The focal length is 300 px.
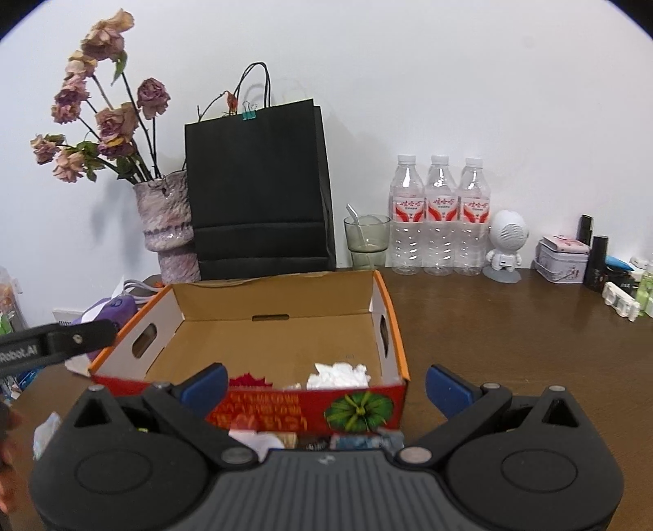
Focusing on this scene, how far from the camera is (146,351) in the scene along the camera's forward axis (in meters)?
0.358

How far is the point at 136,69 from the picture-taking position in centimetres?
46.0

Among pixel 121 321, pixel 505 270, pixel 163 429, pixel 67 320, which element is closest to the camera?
pixel 163 429

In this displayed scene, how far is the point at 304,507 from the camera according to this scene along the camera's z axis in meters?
0.041

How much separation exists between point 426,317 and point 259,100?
503 millimetres

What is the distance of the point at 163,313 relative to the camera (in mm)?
414

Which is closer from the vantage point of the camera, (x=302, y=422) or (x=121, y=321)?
(x=302, y=422)

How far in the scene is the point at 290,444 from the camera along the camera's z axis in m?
0.247

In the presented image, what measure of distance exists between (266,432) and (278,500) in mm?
244

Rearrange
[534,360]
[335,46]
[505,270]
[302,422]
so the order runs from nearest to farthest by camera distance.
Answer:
[302,422] < [534,360] < [335,46] < [505,270]

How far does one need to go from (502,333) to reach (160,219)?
0.618m

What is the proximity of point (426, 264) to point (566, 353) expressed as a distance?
31.2cm

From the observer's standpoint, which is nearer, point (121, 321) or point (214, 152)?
point (121, 321)

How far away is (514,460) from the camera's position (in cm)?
4.7

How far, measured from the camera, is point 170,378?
0.348 metres

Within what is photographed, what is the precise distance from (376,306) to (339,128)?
0.343m

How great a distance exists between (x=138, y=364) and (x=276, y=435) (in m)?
0.217

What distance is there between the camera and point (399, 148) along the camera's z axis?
0.509 meters

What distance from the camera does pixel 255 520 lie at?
37 mm

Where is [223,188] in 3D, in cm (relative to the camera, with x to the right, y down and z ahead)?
(-18.2, -18.3, 48.3)

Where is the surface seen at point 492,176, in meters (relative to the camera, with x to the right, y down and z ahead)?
(0.321, -0.230, 0.500)

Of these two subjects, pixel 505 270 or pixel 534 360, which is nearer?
pixel 534 360

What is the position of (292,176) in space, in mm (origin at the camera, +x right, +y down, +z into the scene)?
(-58, -186, 454)
